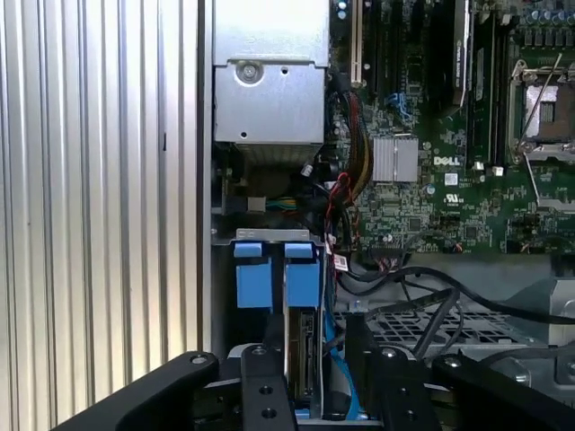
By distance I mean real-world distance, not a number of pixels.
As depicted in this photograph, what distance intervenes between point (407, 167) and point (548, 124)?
152mm

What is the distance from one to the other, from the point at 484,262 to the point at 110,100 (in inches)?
16.53

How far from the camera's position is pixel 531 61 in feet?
1.15

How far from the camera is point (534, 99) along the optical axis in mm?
351

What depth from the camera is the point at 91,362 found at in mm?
364

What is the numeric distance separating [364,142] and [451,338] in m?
0.17

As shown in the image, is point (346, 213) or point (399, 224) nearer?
point (346, 213)

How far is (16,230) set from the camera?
13.93 inches

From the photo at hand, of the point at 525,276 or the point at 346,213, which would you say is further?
the point at 525,276

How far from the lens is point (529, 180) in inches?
13.75

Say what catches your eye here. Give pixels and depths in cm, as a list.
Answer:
- disk [304,346]: 22.4 cm

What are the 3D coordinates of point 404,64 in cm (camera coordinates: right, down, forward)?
(11.5, -15.2, 34.4)

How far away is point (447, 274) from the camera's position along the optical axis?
0.37m

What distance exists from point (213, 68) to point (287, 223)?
139mm

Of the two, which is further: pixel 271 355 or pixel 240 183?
pixel 240 183

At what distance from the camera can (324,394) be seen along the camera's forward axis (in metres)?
0.23

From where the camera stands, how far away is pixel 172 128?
0.36m

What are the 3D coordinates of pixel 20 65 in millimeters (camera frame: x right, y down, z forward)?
(-264, -154, 348)
